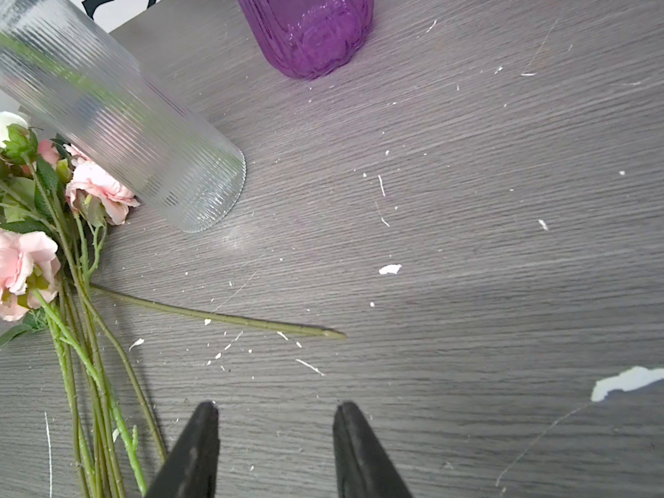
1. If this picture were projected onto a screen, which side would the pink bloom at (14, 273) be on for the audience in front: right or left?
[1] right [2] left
[2]
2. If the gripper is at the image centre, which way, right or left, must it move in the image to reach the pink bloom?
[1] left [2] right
[1]
